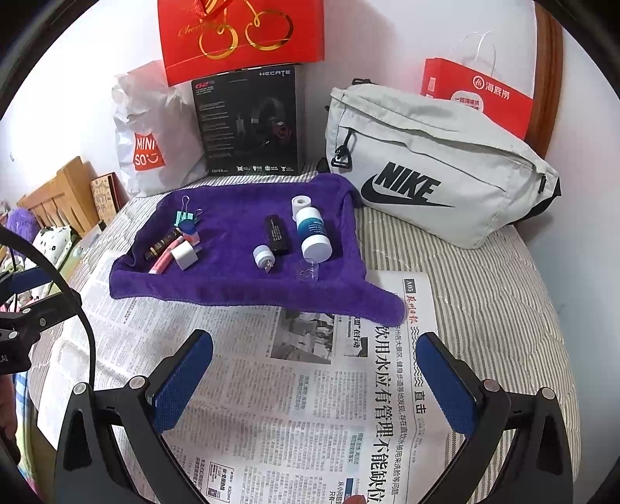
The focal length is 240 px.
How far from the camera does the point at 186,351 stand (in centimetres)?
8.2

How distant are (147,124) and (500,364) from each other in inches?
25.73

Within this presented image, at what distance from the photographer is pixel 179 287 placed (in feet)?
0.813

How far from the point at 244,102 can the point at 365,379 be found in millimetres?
472

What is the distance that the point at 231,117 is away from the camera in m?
0.380

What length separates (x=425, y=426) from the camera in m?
0.164

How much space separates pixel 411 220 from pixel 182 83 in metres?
0.547

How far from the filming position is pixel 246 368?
21.3cm

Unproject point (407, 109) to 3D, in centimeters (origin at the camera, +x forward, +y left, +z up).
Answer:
(28.5, -13.9, 23.3)

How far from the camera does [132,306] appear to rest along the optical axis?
25.8 cm

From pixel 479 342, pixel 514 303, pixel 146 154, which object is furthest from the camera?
pixel 146 154

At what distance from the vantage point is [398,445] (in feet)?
0.511

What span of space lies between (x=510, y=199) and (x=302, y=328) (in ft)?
1.069

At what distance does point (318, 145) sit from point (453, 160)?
1.062ft

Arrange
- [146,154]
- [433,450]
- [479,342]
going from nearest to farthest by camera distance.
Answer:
1. [433,450]
2. [479,342]
3. [146,154]

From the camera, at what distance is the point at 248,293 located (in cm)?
24.8

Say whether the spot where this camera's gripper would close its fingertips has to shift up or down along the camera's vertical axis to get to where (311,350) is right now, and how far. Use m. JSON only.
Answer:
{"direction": "down", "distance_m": 0.050}

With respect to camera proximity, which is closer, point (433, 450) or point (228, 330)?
point (433, 450)

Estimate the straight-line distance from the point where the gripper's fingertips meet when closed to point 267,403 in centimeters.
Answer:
11.7

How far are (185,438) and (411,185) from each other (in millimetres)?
409

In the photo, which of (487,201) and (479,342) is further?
(487,201)

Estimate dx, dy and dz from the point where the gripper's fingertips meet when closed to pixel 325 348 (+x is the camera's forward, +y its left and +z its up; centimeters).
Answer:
(10.1, -0.9, -4.9)

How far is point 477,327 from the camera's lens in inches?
9.26

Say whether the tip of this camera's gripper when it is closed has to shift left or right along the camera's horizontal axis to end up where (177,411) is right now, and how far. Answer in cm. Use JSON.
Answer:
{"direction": "left", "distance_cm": 5.1}

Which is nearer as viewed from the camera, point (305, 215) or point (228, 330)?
point (228, 330)

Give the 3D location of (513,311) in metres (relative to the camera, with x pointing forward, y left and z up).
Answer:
(0.243, -0.277, -0.067)

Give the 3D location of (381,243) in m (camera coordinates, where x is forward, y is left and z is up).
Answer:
(0.333, -0.095, 0.029)
